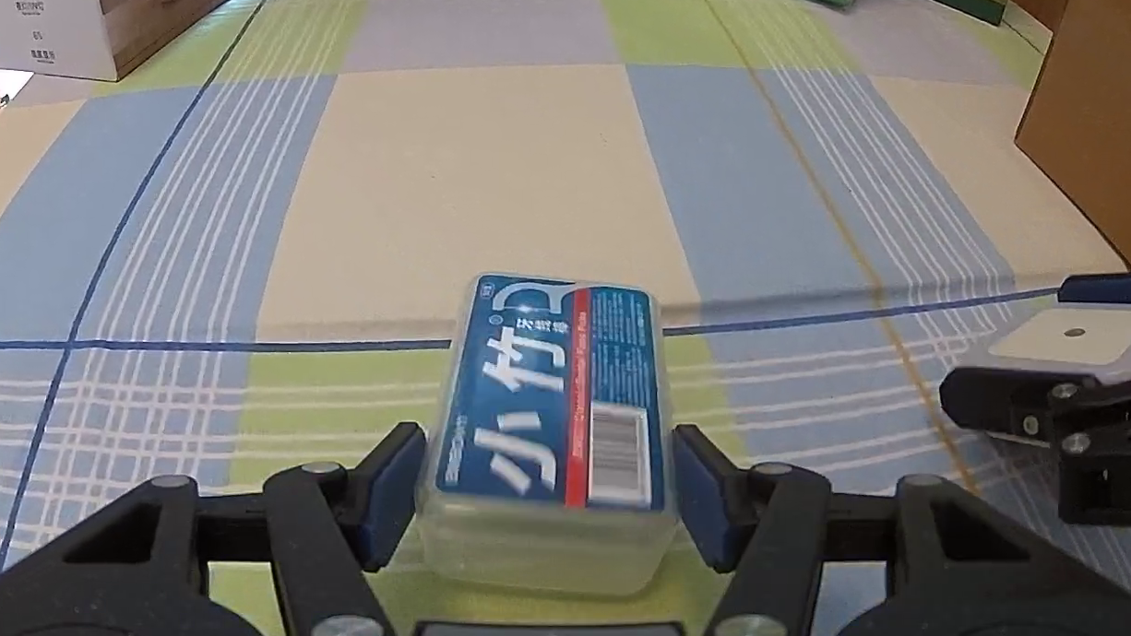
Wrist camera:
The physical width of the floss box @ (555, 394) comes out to five centimetres.
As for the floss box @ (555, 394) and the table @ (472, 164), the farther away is the table.
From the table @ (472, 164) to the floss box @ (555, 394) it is fifteen centimetres.
